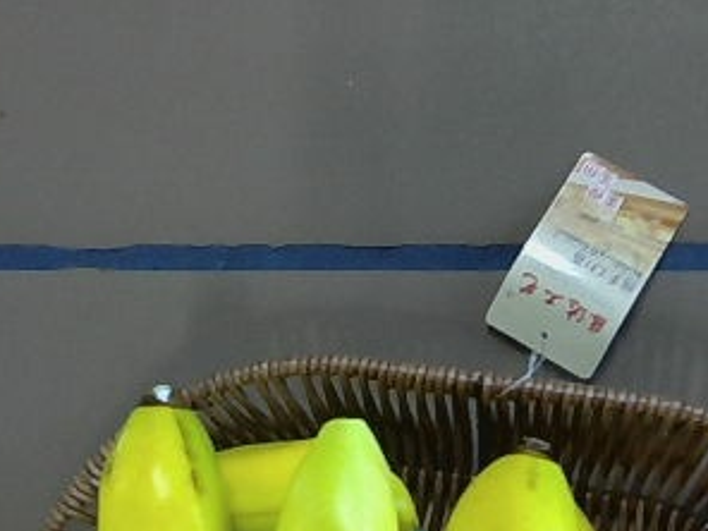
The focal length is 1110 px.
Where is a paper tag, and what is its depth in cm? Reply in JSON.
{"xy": [603, 233], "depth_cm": 38.9}
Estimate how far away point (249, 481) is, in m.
0.350
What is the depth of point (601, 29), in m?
0.404
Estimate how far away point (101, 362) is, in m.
0.420
